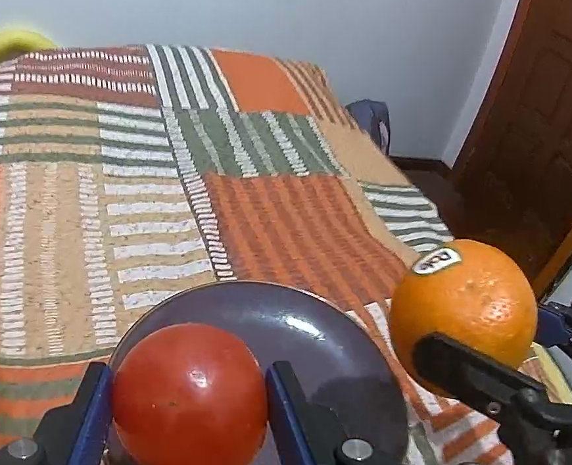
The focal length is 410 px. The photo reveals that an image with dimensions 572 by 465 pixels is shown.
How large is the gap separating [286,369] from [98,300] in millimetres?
202

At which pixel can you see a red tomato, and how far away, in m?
[189, 413], 0.090 m

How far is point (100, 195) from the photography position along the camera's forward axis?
0.33 meters

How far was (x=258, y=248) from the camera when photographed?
0.35 m

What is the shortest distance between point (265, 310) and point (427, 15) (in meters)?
1.73

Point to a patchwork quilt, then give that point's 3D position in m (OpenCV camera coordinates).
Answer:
[71, 212], at (-0.175, -0.020, 0.300)

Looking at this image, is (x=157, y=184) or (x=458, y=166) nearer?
(x=157, y=184)

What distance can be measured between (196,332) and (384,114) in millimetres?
1474

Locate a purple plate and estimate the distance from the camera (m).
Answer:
[334,364], 0.268 m

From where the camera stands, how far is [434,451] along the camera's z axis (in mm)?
241

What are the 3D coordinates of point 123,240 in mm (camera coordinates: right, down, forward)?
(-130, 5, 307)

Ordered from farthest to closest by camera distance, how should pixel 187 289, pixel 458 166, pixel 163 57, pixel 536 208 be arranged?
pixel 458 166, pixel 536 208, pixel 163 57, pixel 187 289

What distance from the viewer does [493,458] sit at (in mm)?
248

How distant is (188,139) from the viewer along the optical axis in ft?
1.41

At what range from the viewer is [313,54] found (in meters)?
1.41

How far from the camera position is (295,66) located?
2.163ft

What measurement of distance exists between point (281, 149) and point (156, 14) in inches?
34.50

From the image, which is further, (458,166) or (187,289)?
(458,166)

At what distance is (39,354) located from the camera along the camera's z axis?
0.701 feet

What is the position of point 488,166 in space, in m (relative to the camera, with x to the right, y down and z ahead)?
(1.101, -0.365, 1.954)
